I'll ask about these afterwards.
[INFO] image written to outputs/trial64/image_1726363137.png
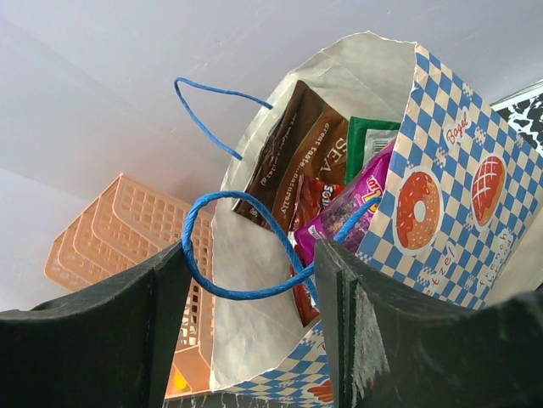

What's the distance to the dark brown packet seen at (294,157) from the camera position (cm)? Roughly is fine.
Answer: It's 40 cm away.
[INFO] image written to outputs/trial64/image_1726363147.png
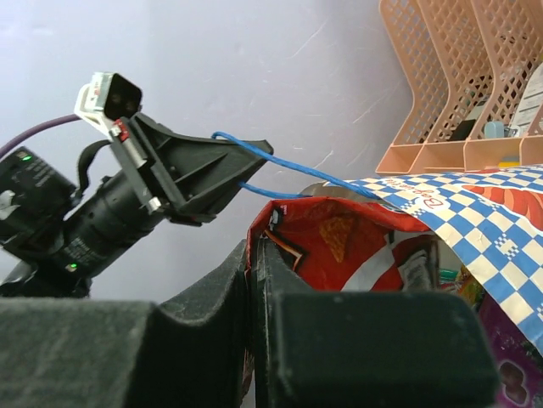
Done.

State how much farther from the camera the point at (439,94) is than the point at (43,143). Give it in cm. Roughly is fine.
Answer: The point at (439,94) is farther by 12 cm.
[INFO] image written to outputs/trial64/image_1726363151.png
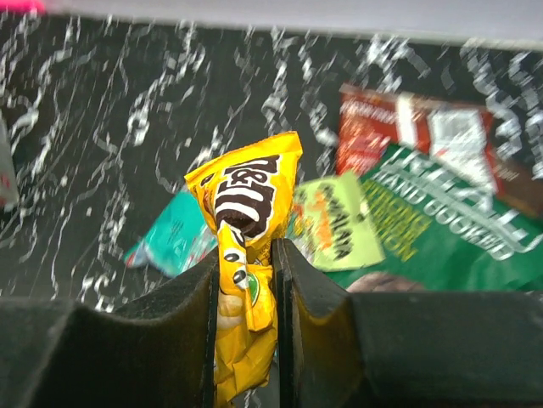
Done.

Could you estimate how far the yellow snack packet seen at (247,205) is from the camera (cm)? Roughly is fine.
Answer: Looks like 13 cm.
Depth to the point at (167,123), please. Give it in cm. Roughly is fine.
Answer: Roughly 39 cm from the viewpoint.
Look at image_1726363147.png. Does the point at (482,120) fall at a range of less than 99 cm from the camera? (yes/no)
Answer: Yes
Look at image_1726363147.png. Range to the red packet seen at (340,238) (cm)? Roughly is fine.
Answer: Around 20 cm.
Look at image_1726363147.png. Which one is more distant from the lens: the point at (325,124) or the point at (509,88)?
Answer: It's the point at (325,124).
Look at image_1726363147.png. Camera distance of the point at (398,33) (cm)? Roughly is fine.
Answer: The point at (398,33) sits about 62 cm away.
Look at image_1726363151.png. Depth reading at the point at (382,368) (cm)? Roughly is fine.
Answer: Somewhere near 3 cm.
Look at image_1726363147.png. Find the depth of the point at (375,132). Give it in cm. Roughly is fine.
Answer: I'd estimate 73 cm.
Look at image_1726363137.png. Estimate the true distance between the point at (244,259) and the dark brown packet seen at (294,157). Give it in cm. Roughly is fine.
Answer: roughly 14 cm
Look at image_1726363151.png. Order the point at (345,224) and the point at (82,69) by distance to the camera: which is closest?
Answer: The point at (345,224), by the look of it.
